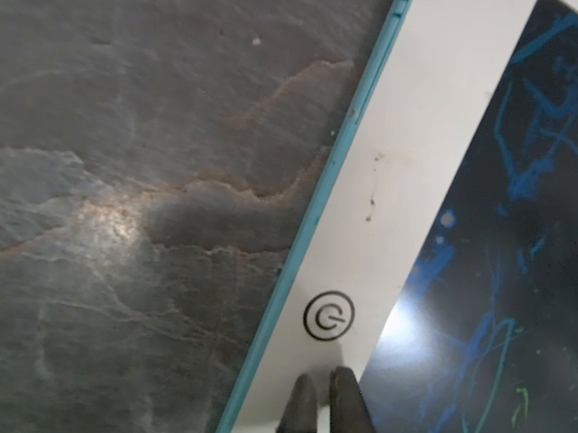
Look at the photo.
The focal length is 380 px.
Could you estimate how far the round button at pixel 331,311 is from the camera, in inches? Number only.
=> 3.6
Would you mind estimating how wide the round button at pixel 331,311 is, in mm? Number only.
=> 12
